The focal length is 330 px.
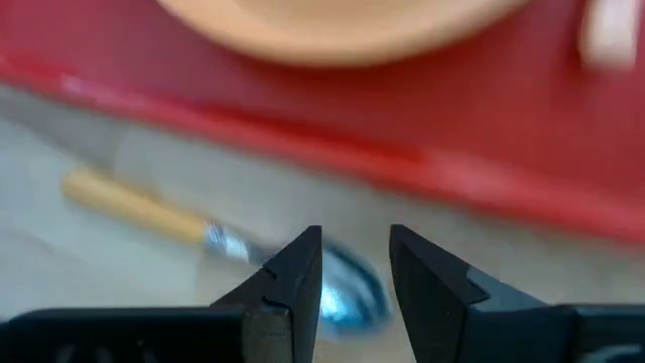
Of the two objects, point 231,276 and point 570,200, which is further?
point 231,276

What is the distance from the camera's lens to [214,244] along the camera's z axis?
0.174 metres

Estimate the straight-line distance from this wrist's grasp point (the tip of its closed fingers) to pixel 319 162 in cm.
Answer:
6.4

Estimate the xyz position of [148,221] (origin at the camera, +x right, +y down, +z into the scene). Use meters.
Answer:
(-0.098, 0.021, 0.178)

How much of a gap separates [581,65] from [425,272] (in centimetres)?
14.0

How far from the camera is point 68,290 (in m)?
0.184

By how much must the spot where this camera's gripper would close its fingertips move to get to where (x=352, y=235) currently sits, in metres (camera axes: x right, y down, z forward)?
(0.002, 0.008, 0.057)

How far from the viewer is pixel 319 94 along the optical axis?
166mm

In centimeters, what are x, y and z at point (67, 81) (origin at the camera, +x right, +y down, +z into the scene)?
(-15.3, -5.9, 19.0)

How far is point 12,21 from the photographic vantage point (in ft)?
0.644

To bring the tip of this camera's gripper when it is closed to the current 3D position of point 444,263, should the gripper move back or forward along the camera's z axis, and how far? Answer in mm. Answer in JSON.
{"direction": "back", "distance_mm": 32}

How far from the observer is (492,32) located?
0.510 ft

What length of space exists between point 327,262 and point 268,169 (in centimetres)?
5.7

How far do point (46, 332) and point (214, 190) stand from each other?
0.473 feet

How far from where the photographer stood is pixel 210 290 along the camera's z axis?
0.173 m

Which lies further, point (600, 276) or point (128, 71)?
point (128, 71)

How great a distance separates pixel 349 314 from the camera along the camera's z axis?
156mm

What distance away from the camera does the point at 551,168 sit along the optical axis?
148 millimetres

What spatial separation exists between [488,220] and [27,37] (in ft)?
0.915

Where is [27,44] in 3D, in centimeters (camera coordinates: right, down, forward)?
(-17.9, -8.2, 19.4)

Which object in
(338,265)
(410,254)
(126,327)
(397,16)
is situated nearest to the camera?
(126,327)

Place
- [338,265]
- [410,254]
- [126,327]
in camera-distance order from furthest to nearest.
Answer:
[338,265] → [410,254] → [126,327]

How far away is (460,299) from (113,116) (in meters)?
0.201

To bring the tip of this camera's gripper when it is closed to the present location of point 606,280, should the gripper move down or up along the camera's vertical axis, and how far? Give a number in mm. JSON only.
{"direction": "down", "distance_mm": 26}

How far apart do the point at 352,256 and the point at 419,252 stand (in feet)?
0.275

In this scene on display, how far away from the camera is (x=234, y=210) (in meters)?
0.174
